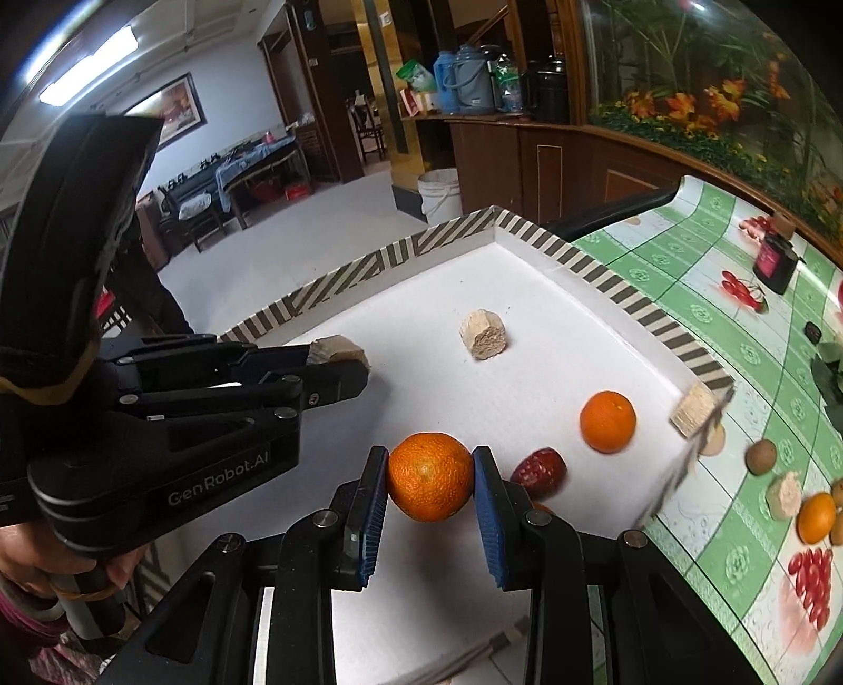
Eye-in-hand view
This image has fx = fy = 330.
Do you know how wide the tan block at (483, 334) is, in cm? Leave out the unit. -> 2.5
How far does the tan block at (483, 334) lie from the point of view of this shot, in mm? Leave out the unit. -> 178
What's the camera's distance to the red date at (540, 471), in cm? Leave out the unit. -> 13.4
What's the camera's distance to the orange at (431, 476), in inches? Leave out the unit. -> 4.0
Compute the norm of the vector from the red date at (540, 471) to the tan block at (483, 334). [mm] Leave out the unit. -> 81
